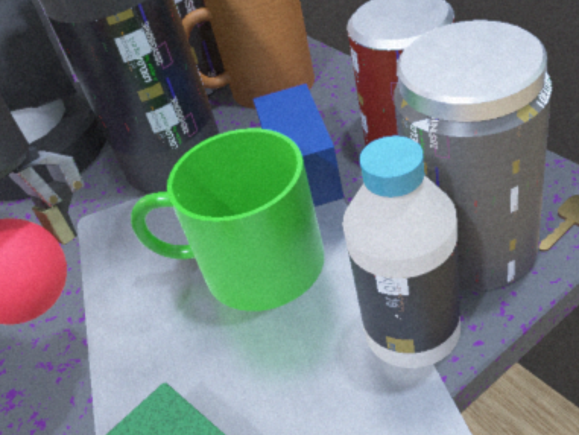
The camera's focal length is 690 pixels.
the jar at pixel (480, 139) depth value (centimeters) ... 34.3
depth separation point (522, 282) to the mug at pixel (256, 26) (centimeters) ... 13.5
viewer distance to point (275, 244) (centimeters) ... 41.8
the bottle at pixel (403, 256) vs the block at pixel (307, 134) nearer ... bottle
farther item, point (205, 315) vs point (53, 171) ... point (205, 315)
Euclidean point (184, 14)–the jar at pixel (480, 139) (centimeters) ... 33.9
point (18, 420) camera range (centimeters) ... 43.2
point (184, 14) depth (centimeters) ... 59.3
